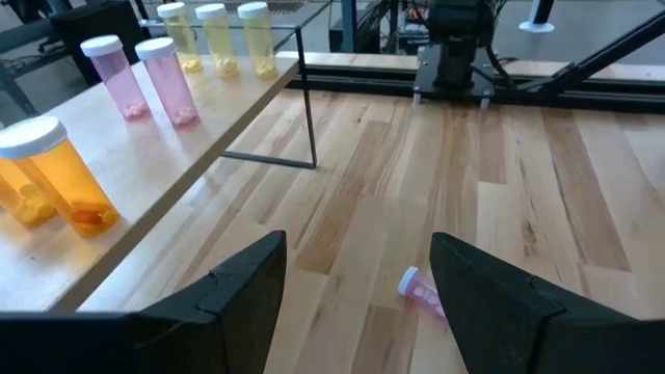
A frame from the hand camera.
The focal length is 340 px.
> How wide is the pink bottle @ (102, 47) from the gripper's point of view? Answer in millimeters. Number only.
23
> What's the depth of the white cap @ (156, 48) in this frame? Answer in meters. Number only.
0.229
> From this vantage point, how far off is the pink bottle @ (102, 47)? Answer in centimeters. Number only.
24.9
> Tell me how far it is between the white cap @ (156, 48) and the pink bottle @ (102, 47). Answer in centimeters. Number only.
5.6
